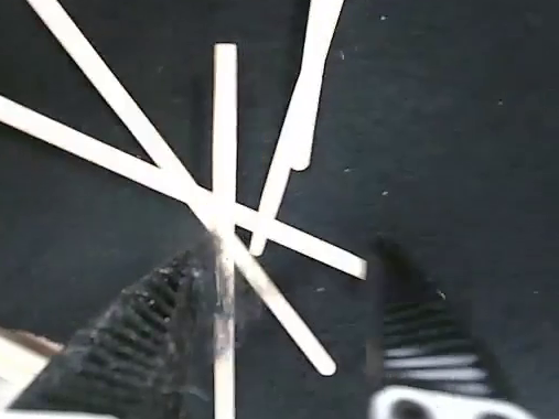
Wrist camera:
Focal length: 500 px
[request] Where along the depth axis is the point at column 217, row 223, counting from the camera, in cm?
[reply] It's roughly 15.3 cm from the lens.
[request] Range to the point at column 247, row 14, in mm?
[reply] 134 mm from the camera.
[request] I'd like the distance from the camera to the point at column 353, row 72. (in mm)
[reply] Looks like 143 mm.
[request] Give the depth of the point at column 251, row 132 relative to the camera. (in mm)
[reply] Its depth is about 146 mm.
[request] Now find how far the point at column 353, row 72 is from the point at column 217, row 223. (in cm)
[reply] Roughly 6.0 cm.
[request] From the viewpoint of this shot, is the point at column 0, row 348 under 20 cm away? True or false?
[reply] true
